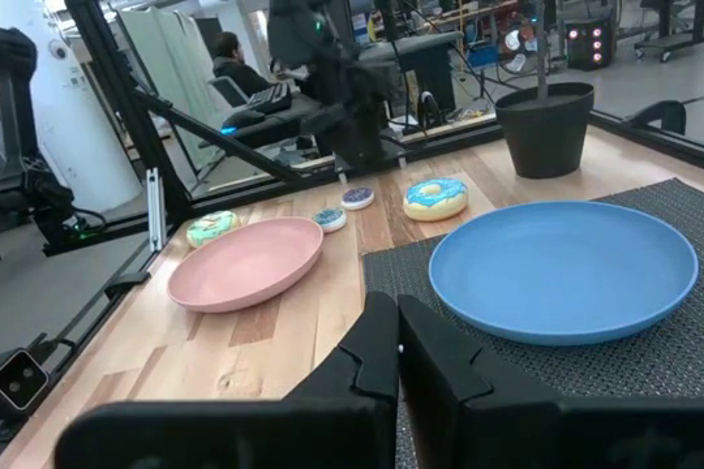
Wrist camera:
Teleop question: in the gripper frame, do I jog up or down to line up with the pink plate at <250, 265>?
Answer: Down.
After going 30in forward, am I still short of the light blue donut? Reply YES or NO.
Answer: NO.
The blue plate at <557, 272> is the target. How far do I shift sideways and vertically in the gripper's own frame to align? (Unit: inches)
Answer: Right by 6in; down by 4in.
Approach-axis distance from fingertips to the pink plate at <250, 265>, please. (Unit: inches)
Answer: About 15in.
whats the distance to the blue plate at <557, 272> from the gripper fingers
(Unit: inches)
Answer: About 12in.
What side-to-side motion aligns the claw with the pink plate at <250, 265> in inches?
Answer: Left by 6in.
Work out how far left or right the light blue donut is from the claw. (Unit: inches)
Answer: Right by 4in.
